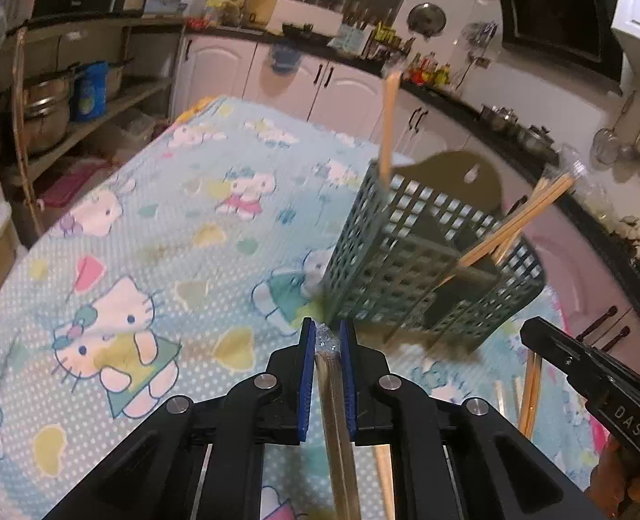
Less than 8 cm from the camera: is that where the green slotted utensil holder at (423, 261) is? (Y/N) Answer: N
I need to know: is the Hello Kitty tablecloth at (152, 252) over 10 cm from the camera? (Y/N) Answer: Y
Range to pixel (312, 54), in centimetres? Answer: Pixel (312, 54) sits about 125.0 cm away.
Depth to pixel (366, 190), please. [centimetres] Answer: 20.2 cm.
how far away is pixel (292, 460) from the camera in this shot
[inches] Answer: Looks like 5.8 in.
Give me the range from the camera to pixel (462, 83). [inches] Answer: That's 60.6 in.
